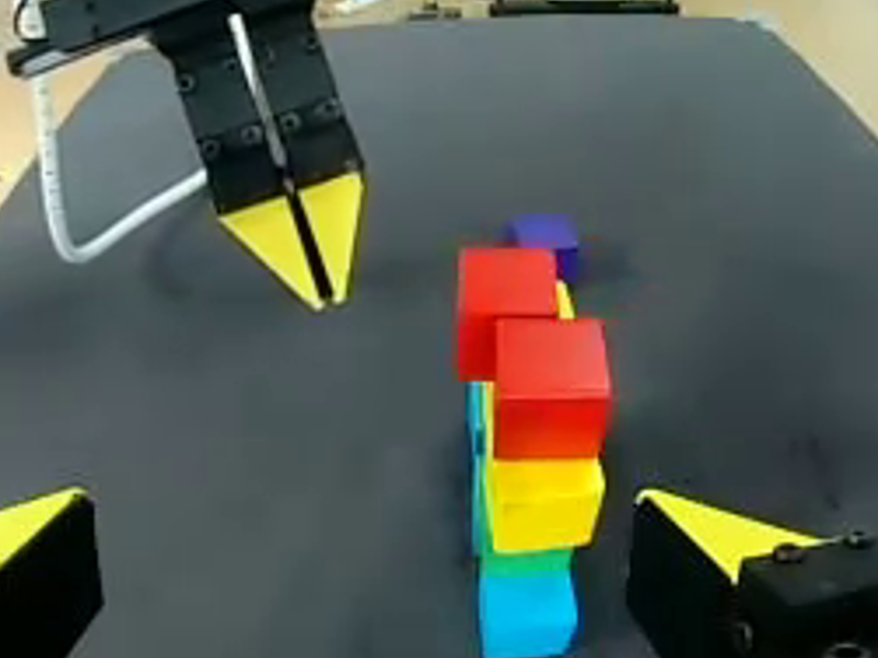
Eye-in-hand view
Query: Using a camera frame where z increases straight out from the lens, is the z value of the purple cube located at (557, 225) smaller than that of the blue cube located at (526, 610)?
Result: no
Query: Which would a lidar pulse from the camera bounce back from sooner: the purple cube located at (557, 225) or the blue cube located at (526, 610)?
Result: the blue cube
